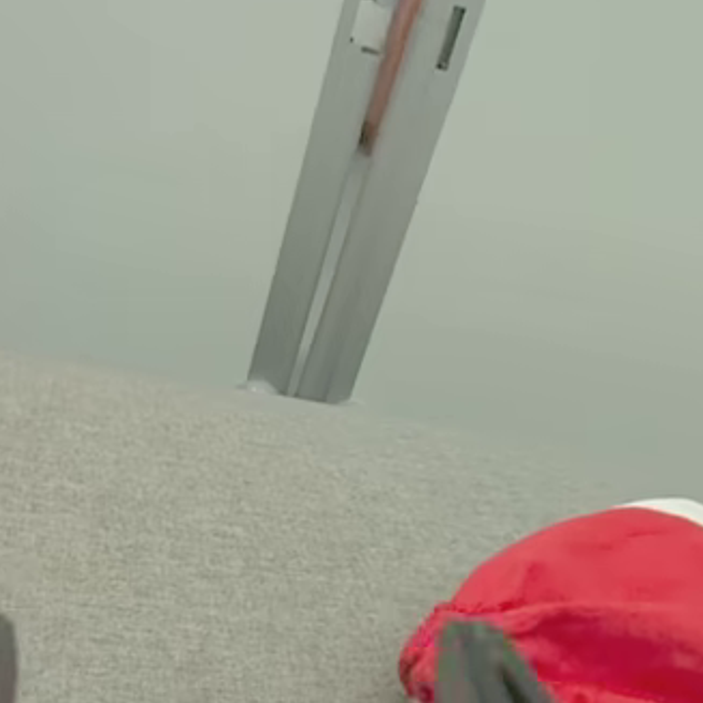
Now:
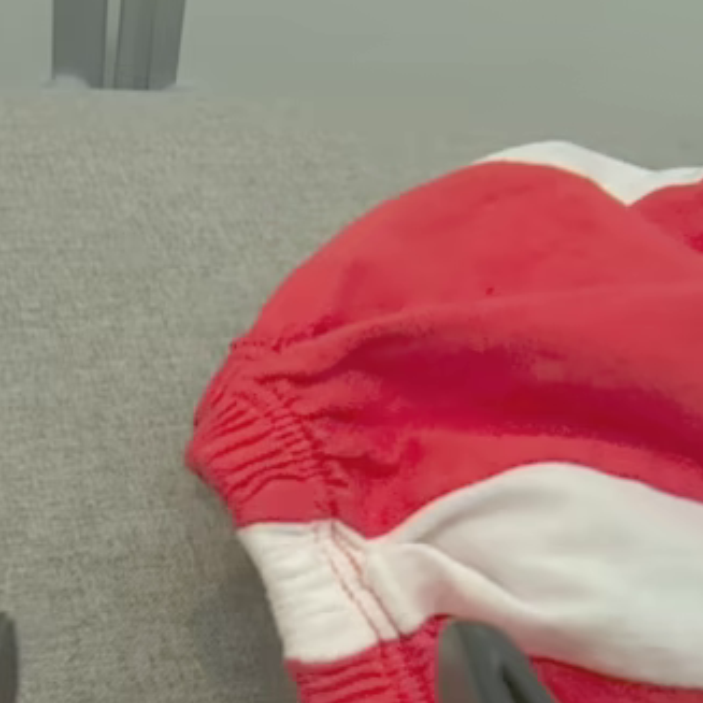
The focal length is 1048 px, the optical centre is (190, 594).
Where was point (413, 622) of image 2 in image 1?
out of view
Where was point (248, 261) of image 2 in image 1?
[433, 552]
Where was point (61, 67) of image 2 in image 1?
[255, 374]
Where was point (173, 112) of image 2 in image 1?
[372, 429]
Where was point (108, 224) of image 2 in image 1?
[325, 507]
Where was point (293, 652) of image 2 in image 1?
out of view
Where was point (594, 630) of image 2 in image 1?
out of view
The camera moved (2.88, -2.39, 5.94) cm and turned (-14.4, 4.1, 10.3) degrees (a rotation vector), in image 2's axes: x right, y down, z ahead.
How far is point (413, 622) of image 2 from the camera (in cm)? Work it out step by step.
Match in image 1: out of view, so can't triangulate
Depth ≈ 14.2 cm
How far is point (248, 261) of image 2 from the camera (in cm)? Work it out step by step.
Match in image 1: (433, 552)
Lens distortion: small
Corrected for the turn = (433, 552) rotated by (14.4, -4.1, -10.3) degrees = (329, 245)
Shift in x = 329 − 248 = 81 px
Pixels from centre = 329 − 190 = 139 px
Depth = (focal length × move right − pixels from centre × move ahead) ÷ shift = (1048 × 2.88 − 139 × 5.94) ÷ 81 = (3018.24 − 825.66) ÷ 81 = 2192.58 ÷ 81 = 27.1 cm
